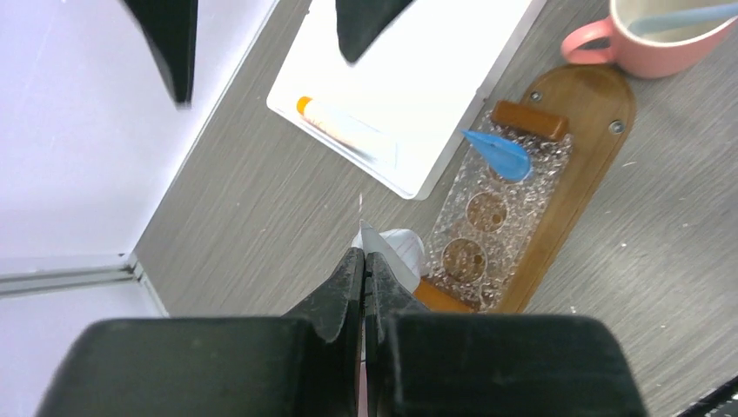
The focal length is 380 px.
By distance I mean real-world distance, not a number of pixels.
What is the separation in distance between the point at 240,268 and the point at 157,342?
0.605 m

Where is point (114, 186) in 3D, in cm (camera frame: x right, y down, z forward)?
(-43.9, -4.3, 64.4)

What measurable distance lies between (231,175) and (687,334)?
0.608 meters

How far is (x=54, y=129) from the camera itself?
0.522 metres

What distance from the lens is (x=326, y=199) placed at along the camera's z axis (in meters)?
0.524

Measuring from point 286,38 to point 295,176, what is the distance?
0.700 feet

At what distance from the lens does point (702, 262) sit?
0.324m

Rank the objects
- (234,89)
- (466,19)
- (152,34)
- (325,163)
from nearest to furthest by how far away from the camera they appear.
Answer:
(152,34) < (466,19) < (325,163) < (234,89)

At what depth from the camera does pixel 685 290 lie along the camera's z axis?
12.97 inches

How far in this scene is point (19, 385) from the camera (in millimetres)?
544

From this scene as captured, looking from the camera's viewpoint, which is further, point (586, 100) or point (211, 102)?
point (211, 102)

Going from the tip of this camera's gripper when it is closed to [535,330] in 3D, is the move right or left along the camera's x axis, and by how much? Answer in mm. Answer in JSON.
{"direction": "right", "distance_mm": 17}

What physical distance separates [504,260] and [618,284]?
0.131 m

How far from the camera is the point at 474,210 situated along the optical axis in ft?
1.086

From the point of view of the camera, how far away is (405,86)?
0.465m

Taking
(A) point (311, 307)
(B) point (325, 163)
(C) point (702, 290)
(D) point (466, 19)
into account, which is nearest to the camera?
(A) point (311, 307)

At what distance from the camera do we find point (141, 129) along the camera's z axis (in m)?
0.602

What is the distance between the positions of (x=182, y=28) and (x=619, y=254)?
39.3 cm

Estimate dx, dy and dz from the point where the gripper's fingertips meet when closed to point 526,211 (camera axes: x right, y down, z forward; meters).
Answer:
(0.133, -0.017, 0.160)

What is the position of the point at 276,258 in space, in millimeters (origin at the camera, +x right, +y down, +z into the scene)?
(-139, 71, 566)

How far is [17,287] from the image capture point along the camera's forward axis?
24.75 inches

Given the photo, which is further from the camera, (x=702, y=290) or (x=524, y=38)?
(x=524, y=38)

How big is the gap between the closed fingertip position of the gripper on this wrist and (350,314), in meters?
0.066

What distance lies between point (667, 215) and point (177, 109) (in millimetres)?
676

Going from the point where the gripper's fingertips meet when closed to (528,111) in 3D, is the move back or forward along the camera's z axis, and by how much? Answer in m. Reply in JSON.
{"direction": "forward", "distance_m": 0.150}

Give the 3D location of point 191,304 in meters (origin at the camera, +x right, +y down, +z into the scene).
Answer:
(-0.314, 0.166, 0.661)
